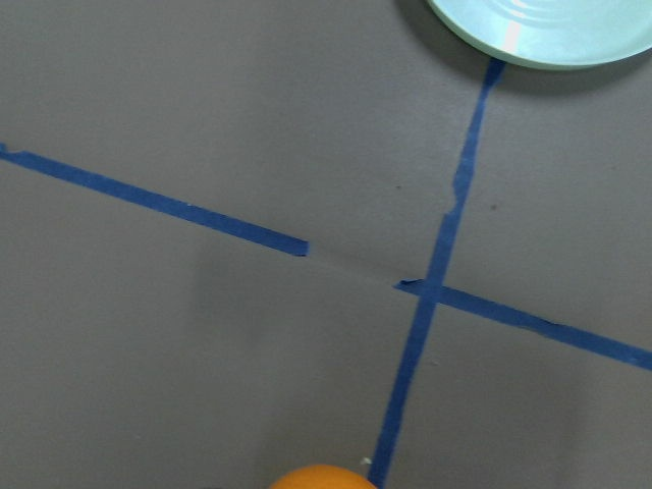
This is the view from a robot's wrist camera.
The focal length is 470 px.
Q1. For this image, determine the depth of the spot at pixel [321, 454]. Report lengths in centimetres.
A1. 24.8

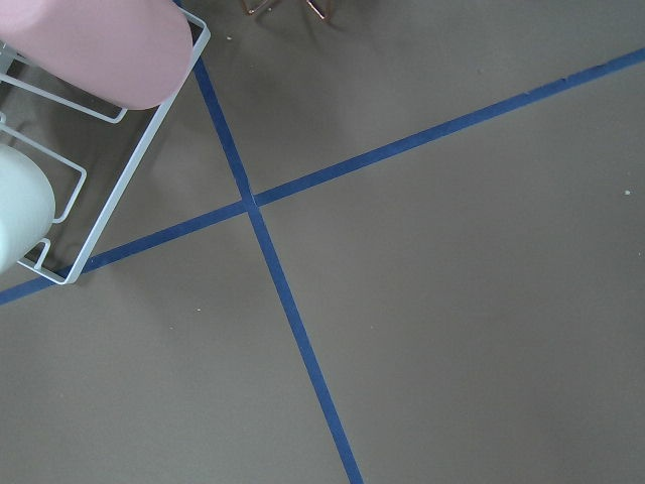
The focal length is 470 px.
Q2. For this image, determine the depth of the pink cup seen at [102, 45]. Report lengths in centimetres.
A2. 24.0

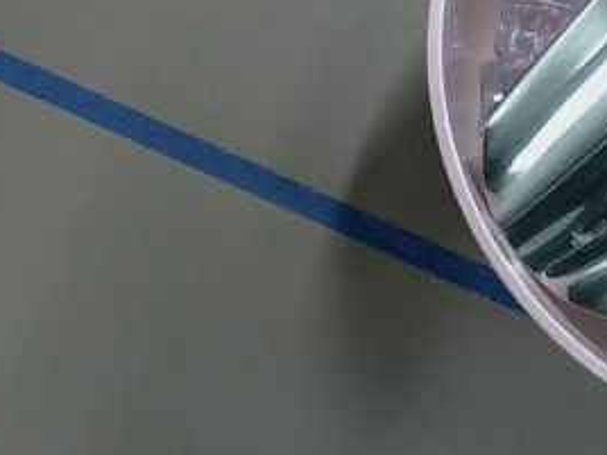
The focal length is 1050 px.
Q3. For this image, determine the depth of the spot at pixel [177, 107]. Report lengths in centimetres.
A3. 35.9

